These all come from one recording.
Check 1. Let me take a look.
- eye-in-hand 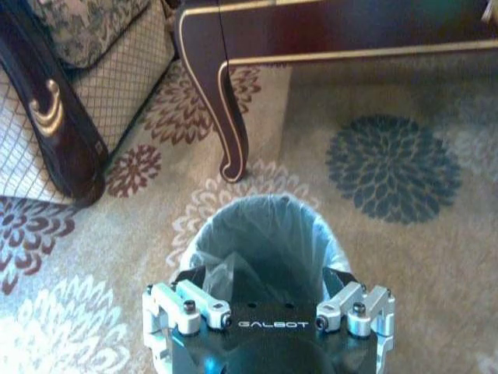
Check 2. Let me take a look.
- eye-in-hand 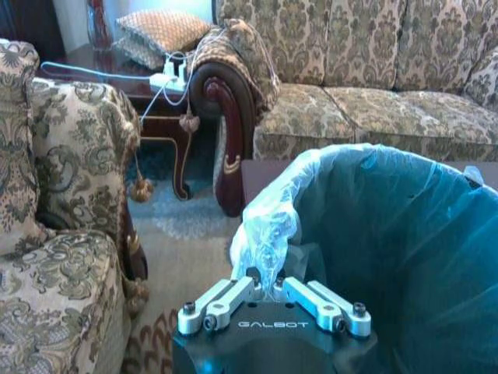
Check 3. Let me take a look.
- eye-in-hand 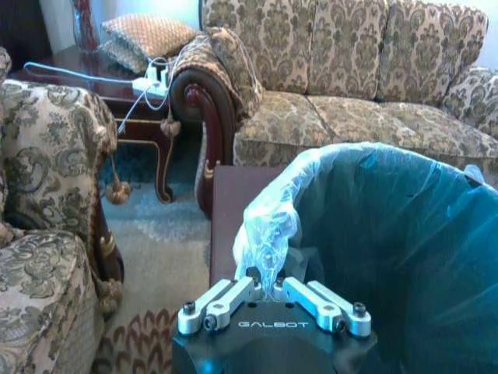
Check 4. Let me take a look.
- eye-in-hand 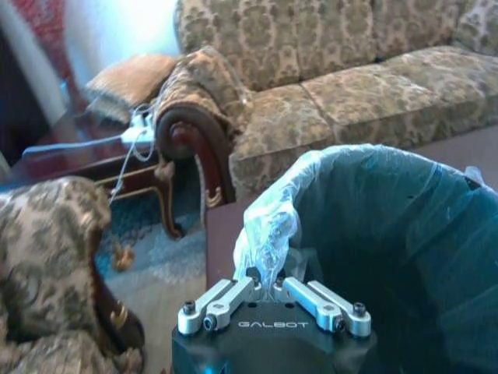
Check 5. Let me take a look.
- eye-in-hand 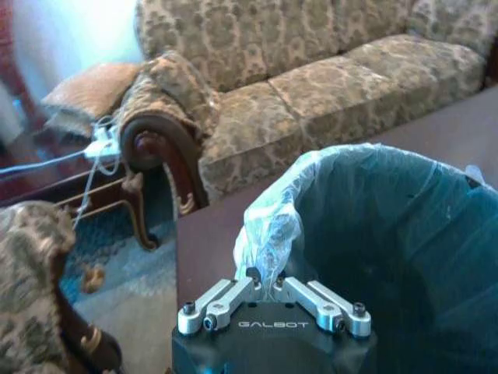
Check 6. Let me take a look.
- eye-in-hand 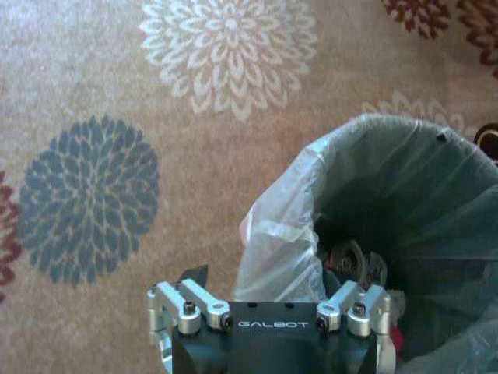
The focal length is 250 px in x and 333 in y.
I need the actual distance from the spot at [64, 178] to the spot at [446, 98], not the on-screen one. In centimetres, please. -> 88.9 cm
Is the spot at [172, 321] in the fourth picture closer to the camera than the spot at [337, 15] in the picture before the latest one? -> yes
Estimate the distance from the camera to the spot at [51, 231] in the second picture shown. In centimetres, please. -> 67.4 cm
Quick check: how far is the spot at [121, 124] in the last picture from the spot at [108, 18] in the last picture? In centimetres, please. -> 26.2 cm
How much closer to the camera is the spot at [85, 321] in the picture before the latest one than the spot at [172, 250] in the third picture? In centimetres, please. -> 42.4 cm
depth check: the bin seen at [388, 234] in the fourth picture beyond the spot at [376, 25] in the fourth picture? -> no
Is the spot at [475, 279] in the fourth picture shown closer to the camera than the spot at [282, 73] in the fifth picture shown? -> yes
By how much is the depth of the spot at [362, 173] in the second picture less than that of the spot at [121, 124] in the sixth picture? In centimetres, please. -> 29.4 cm
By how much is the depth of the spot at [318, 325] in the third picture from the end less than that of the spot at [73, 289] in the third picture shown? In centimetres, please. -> 52.9 cm
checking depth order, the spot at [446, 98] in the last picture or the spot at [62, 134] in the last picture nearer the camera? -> the spot at [62, 134] in the last picture
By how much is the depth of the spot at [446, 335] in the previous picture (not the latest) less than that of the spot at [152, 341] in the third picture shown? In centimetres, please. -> 77.1 cm
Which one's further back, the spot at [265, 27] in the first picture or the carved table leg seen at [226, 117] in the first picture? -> the carved table leg seen at [226, 117] in the first picture
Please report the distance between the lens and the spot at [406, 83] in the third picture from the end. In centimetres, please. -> 140.3 cm
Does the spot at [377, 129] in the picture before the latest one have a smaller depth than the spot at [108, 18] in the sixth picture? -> no
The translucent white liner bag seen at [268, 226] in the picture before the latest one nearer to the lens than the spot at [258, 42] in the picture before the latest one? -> yes
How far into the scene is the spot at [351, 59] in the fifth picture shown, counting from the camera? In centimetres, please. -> 170.2 cm
